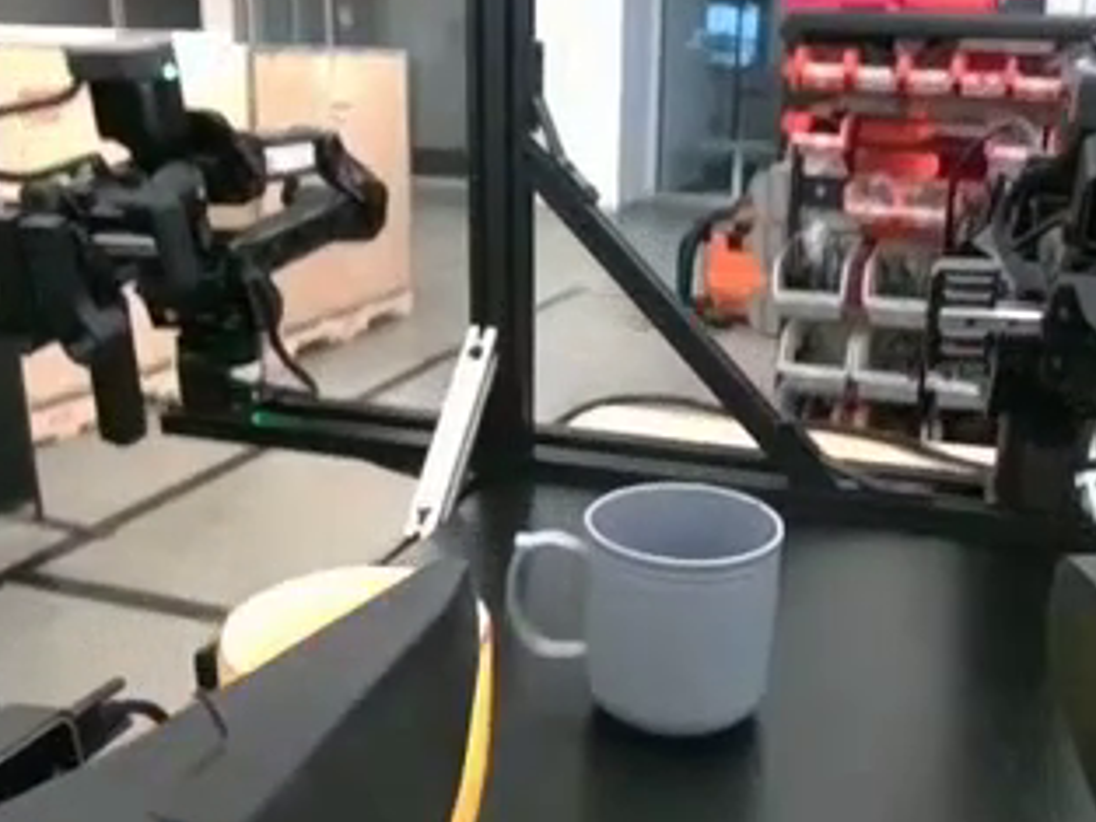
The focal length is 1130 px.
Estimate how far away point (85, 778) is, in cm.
6.3
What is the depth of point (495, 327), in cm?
74.7
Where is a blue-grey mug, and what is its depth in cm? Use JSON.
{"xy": [677, 606], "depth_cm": 45.8}
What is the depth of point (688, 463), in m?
0.776
